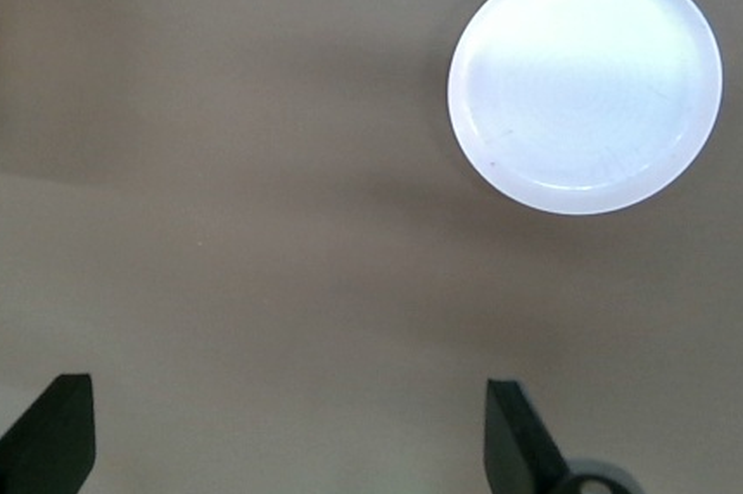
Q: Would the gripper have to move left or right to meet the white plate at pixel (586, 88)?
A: right
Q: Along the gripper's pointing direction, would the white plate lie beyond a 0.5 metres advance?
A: No
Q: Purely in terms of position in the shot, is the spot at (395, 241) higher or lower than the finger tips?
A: Higher
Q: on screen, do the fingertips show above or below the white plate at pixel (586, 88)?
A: Below
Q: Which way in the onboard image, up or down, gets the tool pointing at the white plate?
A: up
